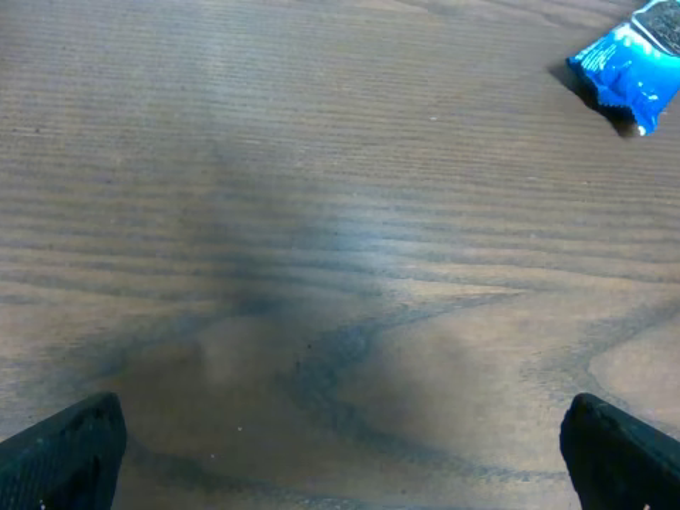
Would the oreo pack remain out ahead of the end effector after it moves 100 millimetres forward? True or false?
true
Self-check: in my camera frame, up or down to aim at the oreo pack?
up
sideways move needed to align with the oreo pack in millimeters?
164 to the right
